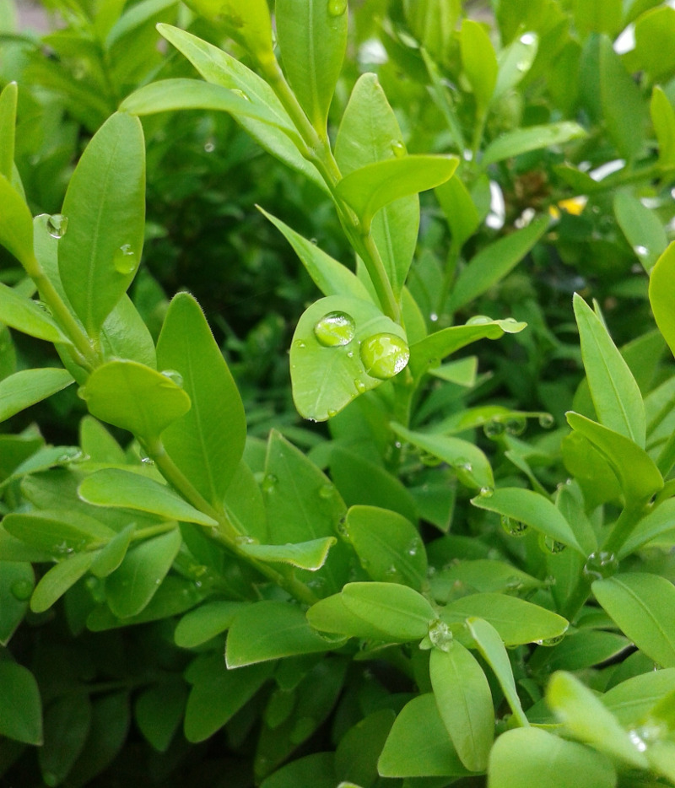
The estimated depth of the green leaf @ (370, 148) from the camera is 110 mm.
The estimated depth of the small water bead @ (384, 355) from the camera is 95 mm.
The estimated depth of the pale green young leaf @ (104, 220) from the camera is 98 mm.
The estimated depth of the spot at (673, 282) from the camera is 92 mm.
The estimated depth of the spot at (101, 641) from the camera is 137 mm.
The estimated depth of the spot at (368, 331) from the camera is 97 mm.
